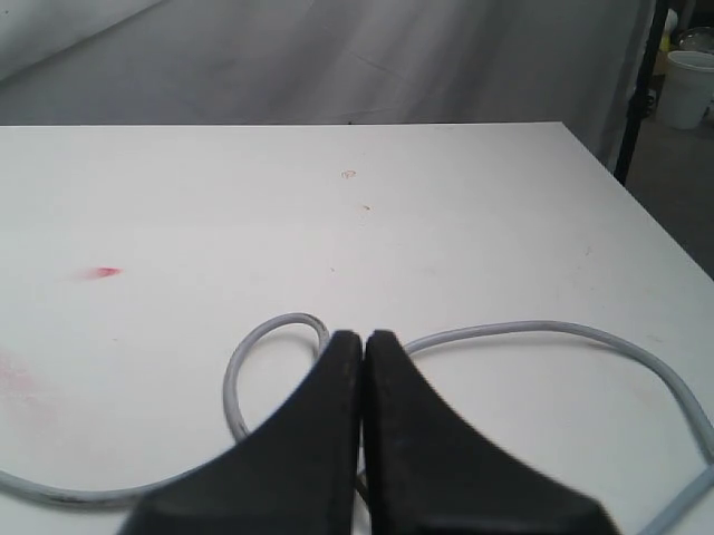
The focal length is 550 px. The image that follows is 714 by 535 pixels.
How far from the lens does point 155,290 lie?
0.407 meters

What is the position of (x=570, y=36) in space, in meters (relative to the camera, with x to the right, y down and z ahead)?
(0.349, -0.338, 0.901)

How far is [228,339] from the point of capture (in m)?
0.368

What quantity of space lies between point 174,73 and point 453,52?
0.458 meters

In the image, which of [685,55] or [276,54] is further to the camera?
[685,55]

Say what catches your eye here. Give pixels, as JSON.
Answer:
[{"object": "looped cord", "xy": [250, 342]}]

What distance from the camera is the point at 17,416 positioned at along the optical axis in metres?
0.313

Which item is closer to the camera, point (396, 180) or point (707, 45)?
point (396, 180)

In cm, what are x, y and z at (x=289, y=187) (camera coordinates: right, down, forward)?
(-6.5, -5.6, 54.2)

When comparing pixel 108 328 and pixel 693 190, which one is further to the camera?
pixel 693 190

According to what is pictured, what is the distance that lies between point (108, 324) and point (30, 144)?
337 mm

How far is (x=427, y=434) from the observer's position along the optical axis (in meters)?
0.075

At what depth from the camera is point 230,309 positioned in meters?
0.393

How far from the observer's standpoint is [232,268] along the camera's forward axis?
0.433m

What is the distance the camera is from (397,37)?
90.6 cm

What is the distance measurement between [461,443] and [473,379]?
0.286 meters

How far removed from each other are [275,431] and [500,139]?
62.6cm

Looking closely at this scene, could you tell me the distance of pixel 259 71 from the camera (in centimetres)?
91.5
